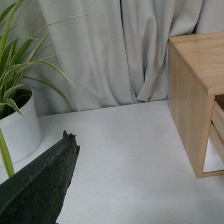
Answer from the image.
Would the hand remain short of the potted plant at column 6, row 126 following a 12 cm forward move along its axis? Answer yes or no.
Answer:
Yes.
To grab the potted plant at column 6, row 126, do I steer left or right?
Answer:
left
